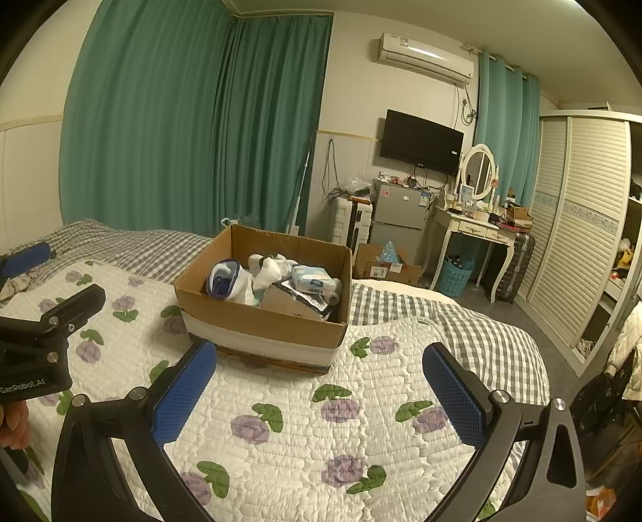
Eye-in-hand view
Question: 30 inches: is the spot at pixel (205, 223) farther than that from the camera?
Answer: yes

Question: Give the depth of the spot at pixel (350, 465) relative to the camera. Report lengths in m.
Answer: The camera is 0.201 meters from the spot at pixel (350, 465).

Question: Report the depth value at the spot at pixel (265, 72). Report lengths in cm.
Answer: It's about 164.6 centimeters away.

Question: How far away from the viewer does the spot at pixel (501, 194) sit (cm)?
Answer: About 179.3 centimeters from the camera.

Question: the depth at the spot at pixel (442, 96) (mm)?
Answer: Maybe 1590 millimeters.

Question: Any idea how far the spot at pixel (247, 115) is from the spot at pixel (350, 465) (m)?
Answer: Best guess: 2.341 meters.

